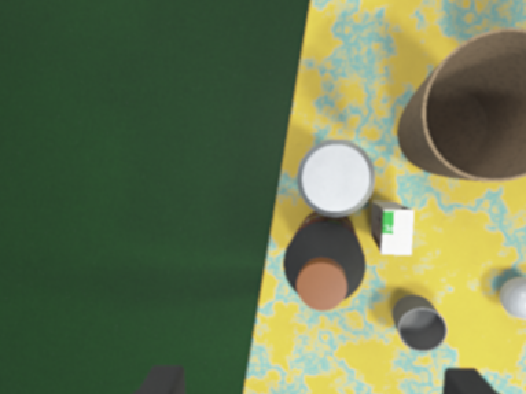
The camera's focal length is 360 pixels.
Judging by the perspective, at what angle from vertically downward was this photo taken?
12 degrees
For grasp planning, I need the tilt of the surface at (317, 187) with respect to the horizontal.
0 degrees
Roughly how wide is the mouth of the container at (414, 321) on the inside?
4.2 cm
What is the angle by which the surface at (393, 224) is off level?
0 degrees
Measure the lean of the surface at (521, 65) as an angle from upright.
1 degree
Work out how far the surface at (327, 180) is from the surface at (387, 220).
7.6 cm
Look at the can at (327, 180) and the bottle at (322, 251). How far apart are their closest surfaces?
0.7 cm
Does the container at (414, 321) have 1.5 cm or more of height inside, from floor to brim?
yes
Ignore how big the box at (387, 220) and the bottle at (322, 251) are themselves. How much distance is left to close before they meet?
1.5 cm
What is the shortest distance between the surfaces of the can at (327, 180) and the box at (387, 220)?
2.0 cm
